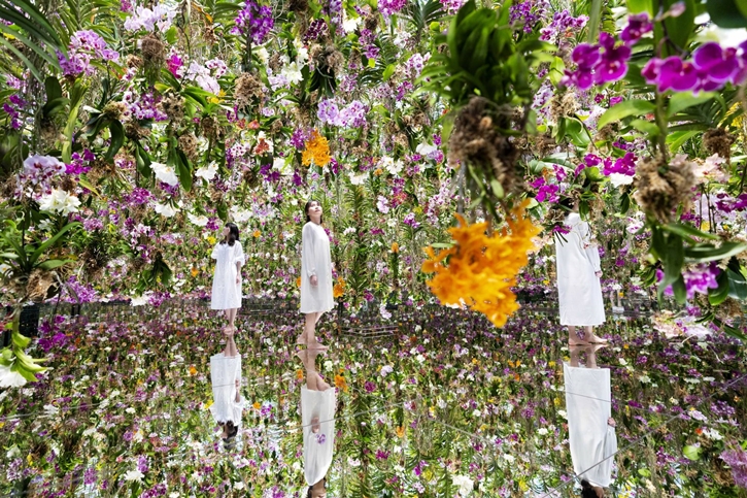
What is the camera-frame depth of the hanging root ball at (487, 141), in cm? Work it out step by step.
Edge pixels: (497, 106), (498, 197)
Physical size parallel to the image plane: about 13.6 cm
Apparent size = sqrt((498 - 497)^2 + (197 - 106)^2) = 91 px
Focal length: about 370 px
Depth = focal length * physical size / apparent size = 370 * 13.6 / 91 = 55.3 cm
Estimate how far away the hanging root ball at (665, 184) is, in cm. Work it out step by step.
Edge pixels: (660, 155), (660, 223)
Physical size parallel to the image plane: about 9.6 cm
Apparent size = 223 - 155 = 68 px
Depth = focal length * physical size / apparent size = 370 * 9.6 / 68 = 52.2 cm
